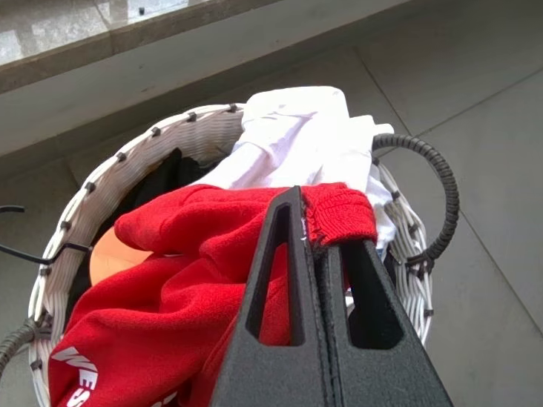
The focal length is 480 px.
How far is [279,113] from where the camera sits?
47.5 cm

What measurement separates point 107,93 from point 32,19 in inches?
6.33

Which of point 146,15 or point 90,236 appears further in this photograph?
point 146,15

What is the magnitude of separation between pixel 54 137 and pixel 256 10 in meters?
0.348

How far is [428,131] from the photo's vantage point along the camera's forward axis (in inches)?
39.03

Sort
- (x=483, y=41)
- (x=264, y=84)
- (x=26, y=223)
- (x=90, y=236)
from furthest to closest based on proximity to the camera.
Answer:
1. (x=483, y=41)
2. (x=264, y=84)
3. (x=26, y=223)
4. (x=90, y=236)

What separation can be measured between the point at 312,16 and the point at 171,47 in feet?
0.910

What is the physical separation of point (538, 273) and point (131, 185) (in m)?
0.835

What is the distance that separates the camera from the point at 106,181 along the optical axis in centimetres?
45.0

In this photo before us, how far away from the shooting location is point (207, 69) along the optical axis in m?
0.777

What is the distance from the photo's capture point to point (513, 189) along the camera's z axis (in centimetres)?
100.7

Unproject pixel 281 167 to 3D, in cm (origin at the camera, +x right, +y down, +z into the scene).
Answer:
(1.0, -3.5, 47.4)

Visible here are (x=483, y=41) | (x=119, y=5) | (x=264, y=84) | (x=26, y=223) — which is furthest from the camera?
(x=483, y=41)

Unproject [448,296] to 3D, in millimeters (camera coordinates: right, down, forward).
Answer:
(326, 171, 882)

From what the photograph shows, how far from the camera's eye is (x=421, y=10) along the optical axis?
3.484ft

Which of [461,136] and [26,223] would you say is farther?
[461,136]

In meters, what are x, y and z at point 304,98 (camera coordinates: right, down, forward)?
(0.033, -0.104, 0.484)

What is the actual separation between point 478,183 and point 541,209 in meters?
0.158

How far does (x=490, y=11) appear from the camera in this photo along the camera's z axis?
1.156 m

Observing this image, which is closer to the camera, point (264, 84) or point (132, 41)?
point (132, 41)

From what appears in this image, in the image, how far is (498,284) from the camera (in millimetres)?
924

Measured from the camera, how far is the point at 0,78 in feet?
1.697

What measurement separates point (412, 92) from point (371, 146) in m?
0.596
